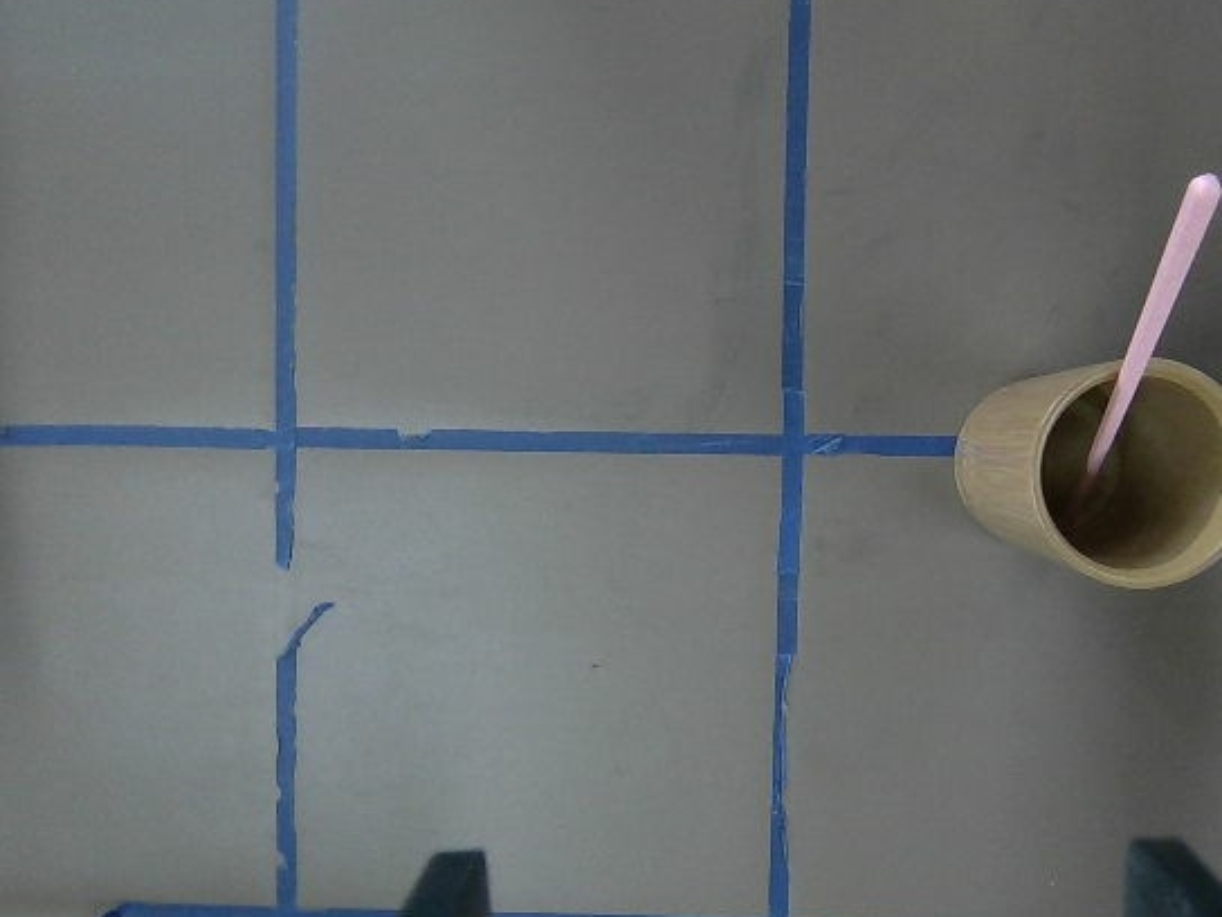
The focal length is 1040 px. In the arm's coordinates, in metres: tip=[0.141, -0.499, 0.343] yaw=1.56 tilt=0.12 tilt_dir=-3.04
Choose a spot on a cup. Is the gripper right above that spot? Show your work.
Cup: pixel (1164, 511)
Where the gripper would land: (761, 612)
Gap right in the picture ≈ 0.165 m
Gap up in the picture ≈ 0.047 m
Picture right, in the arm's axes = (cos(yaw), sin(yaw)) = (cos(1.56), sin(1.56)) = (0.011, 1.000)
Picture up, in the arm's axes = (-sin(yaw), cos(yaw)) = (-1.000, 0.011)
Move = gap right × picture right + gap up × picture up = 0.165 × (0.011, 1.000) + 0.047 × (-1.000, 0.011) = (-0.045, 0.166) m
Target = tip + move = (0.141, -0.499) + (-0.045, 0.166) = (0.096, -0.333) m
Distance to move = √((-0.045)² + 0.166²) = 0.172 m
Lined up (within 0.02 m)? 0.172 ≥ 0.02, so no
